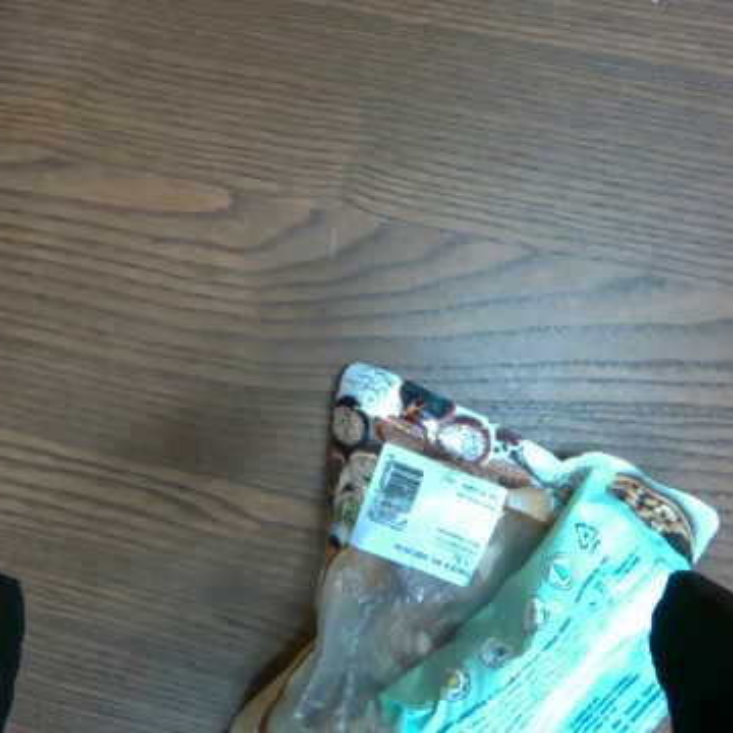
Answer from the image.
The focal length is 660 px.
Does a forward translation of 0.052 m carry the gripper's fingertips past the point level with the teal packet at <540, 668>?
No.
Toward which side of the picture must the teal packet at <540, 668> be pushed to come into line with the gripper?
Left.
